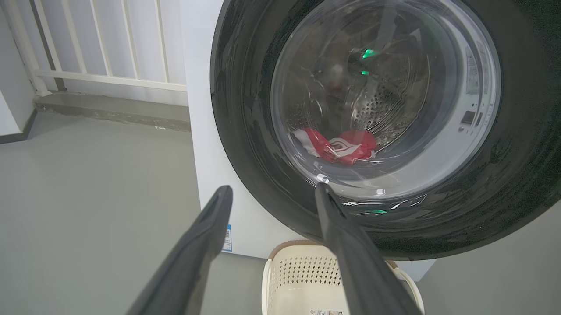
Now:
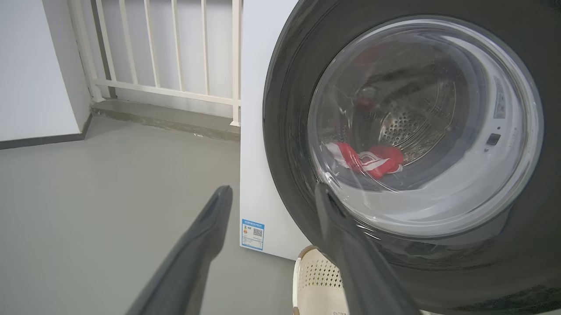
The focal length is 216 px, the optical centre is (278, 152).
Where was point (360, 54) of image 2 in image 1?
[324, 24]
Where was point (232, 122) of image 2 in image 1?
hidden
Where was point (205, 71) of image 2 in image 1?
[163, 57]
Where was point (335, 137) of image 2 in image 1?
[303, 123]
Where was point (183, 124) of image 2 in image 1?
[142, 117]
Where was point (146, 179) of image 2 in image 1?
[99, 181]
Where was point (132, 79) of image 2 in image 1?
[80, 69]
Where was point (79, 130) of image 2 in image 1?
[19, 129]
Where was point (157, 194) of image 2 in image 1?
[112, 197]
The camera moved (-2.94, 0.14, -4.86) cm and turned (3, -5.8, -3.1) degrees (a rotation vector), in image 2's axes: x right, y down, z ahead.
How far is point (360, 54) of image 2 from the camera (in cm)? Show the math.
Match in image 1: (324, 24)
Lens distortion: small
With the camera's turn undone = (324, 24) rotated by (-3, 5.8, 3.1) degrees = (352, 39)
Parallax in y = 39 - 54 = -15 px
Pixels from centre = 39 - 152 = -113 px
Depth = (focal length × move down - pixels from centre × move ahead) / parallax = (216 × 0.14 - (-113) × (-4.86)) / (-15) = (30.24 - 549.18) / (-15) = -518.94 / (-15) = 34.6 cm
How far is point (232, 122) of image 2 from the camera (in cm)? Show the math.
Match in image 1: hidden, so can't triangulate
Depth ≈ 112.7 cm
